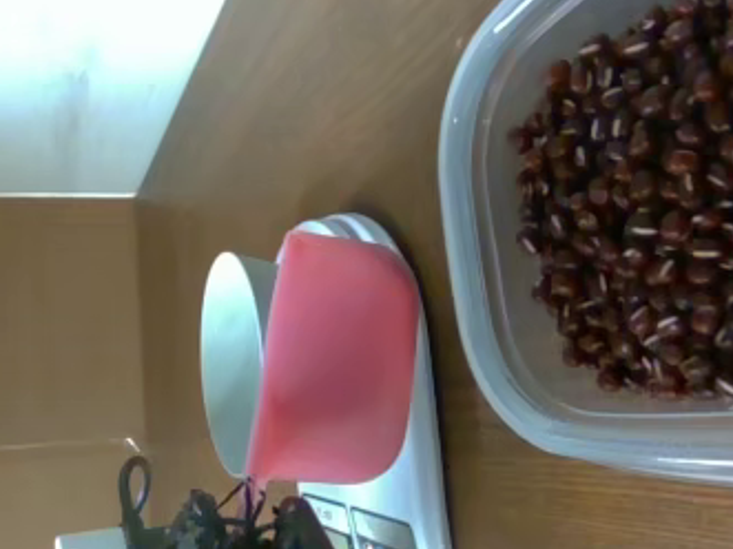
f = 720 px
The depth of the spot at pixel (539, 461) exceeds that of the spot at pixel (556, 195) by 3.6 inches.
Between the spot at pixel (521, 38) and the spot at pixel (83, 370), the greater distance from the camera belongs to the spot at pixel (83, 370).
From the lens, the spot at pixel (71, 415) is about 42.5 inches away.
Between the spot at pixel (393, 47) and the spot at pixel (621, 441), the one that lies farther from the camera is the spot at pixel (393, 47).
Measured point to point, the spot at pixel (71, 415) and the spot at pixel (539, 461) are 37.7 inches apart.
